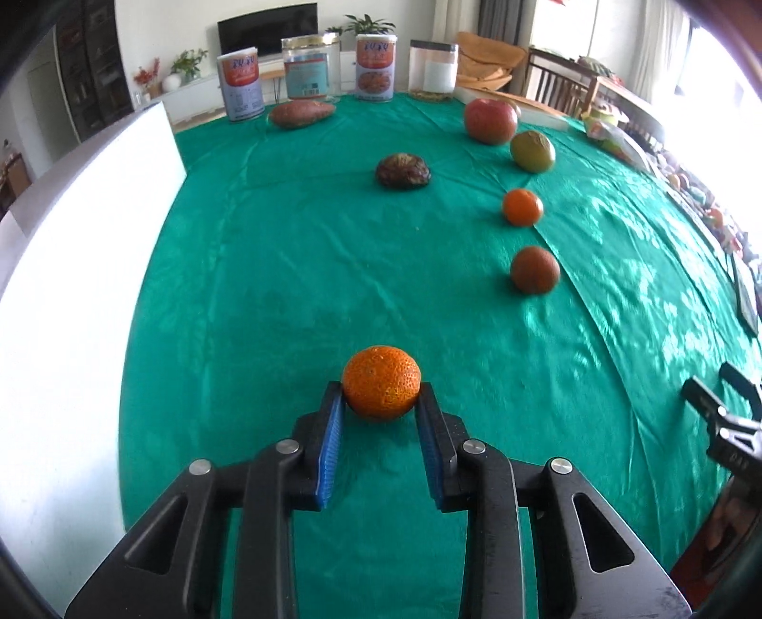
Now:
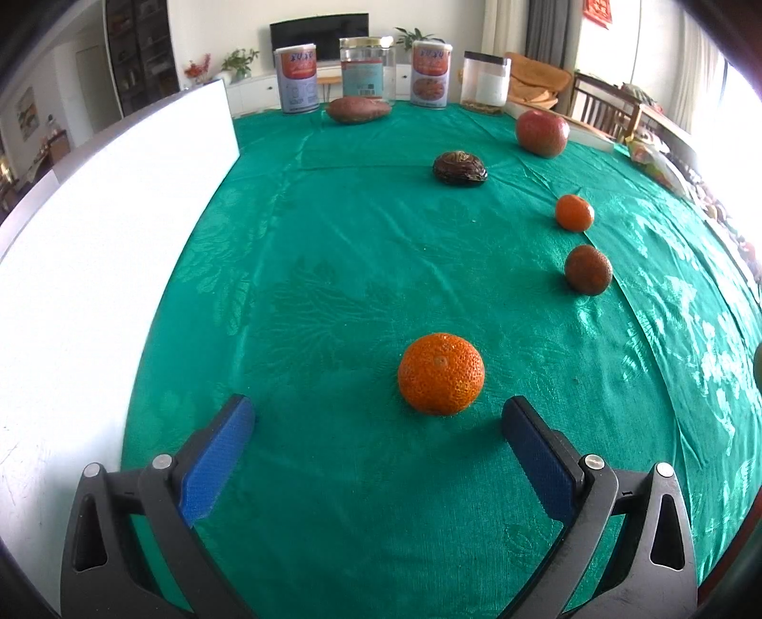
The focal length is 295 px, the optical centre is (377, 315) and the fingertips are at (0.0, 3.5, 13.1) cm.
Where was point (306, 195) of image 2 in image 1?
[252, 218]
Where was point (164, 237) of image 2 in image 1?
[122, 278]
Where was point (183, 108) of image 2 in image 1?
[130, 139]
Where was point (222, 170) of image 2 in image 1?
[170, 194]
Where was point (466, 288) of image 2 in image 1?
[409, 304]
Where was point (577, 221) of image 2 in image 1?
[525, 217]
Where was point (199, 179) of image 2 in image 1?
[148, 211]
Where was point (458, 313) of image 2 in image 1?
[402, 331]
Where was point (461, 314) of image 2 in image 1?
[405, 331]
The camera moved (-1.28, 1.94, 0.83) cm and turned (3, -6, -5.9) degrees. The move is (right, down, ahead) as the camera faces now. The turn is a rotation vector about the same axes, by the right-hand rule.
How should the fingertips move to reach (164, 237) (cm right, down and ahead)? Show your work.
Match in image 1: (122, 278)
Lens distortion: significant, but it mostly cancels in the depth
Corrected for the turn = (122, 278) rotated by (-3, 6, 5.9) degrees = (177, 274)
Parallax in y = 274 - 237 = 37 px
Pixels from centre = 274 - 315 = -41 px
Depth = (focal length × move down - pixels from centre × move ahead) / parallax = (295 × 1.94 - (-41) × 0.83) / 37 = (572.3 - (-34.03)) / 37 = 606.33 / 37 = 16.4 cm
Right of the camera ≈ -15.2 cm
Down from the camera ≈ -5.5 cm
From the fingertips = (right, down, depth) - fingertips = (-15.2, -5.5, 16.4) - (0.0, 3.5, 13.1) = (-15.2, -9.0, 3.3) cm
Would the fingertips close on that exact spot? no
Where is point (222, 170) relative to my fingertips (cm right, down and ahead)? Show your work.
Match in image 1: (170, 194)
Lens distortion: too large to triangulate
Estimated depth ≈ 23.8 cm
Right of the camera ≈ -15.4 cm
Down from the camera ≈ -14.5 cm
From the fingertips = (right, down, depth) - fingertips = (-15.4, -14.5, 23.8) - (0.0, 3.5, 13.1) = (-15.4, -18.0, 10.7) cm
Would the fingertips close on that exact spot? no
